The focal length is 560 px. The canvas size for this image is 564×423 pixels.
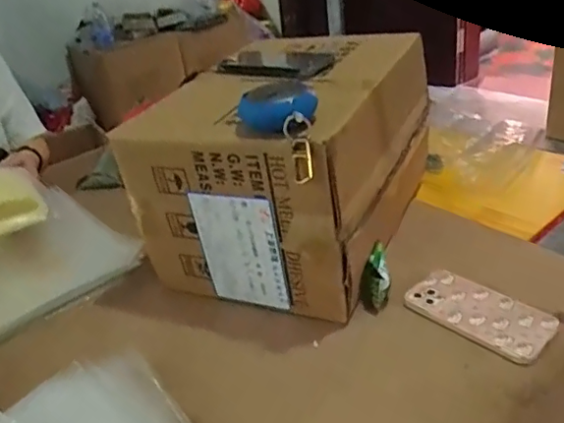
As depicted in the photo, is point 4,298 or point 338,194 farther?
point 4,298

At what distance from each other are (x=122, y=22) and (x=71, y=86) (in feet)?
1.246

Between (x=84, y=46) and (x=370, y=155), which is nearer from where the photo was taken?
(x=370, y=155)

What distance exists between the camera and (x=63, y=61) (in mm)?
2321

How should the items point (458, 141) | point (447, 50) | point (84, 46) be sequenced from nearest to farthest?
1. point (458, 141)
2. point (84, 46)
3. point (447, 50)

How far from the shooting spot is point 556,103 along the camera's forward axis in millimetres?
2176

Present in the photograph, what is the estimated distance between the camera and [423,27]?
222.2 centimetres

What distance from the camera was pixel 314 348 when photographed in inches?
25.05

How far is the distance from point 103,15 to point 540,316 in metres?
1.950

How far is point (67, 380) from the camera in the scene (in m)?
0.572

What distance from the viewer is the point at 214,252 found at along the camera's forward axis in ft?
2.212

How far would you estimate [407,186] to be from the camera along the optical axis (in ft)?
2.670

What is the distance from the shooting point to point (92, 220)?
91.0 centimetres

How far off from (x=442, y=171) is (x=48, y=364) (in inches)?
25.79

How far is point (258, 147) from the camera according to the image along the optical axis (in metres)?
0.572

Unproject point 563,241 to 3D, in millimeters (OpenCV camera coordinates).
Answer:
(601, 64, 1189)

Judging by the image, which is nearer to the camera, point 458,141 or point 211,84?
point 211,84

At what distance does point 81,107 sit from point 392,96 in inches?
73.79

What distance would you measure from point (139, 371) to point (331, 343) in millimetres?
216

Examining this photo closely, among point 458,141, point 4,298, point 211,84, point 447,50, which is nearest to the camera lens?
point 211,84

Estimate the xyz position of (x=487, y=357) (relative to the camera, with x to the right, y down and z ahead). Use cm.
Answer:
(21.7, 15.4, 58.7)

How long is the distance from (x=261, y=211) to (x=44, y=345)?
374 mm

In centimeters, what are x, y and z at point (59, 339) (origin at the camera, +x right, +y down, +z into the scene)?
(-30.6, 17.6, 76.4)
